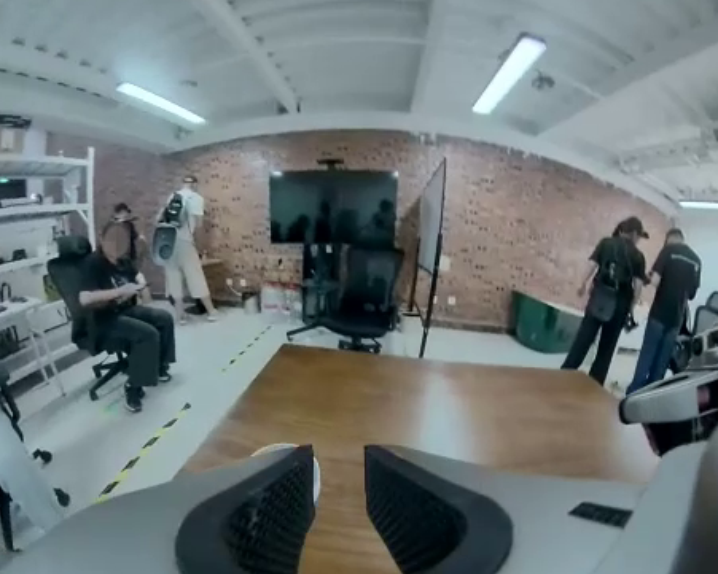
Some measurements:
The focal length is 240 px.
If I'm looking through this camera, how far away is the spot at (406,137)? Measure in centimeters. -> 281.0 centimeters from the camera.
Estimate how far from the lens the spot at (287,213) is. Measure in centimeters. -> It's about 225.4 centimeters away.
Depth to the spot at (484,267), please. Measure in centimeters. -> Roughly 302.2 centimeters.
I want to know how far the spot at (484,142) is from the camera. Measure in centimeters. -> The depth is 276.7 centimeters.
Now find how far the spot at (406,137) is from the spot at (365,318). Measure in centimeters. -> approx 236.7 centimeters
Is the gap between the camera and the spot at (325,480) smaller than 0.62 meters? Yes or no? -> yes
